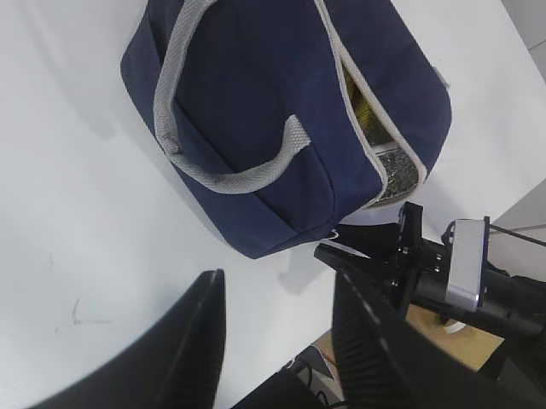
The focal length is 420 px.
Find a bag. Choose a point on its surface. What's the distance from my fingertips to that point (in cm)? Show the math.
Where the fingertips would meet: at (281, 301), depth ≈ 12.0 cm
Bag: at (256, 111), depth ≈ 27.8 cm
Forward = object depth - fingertip depth = 27.8 - 12.0 = 15.8 cm
Right of the fingertips ≈ -1.4 cm
Down from the fingertips ≈ -8.5 cm
Total distance = sqrt(forward^2 + right^2 + down^2) = sqrt(15.8^2 + (-1.4)^2 + (-8.5)^2) = 18.0 cm
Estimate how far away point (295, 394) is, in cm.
86.7
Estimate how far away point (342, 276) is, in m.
0.112
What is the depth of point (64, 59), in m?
0.407
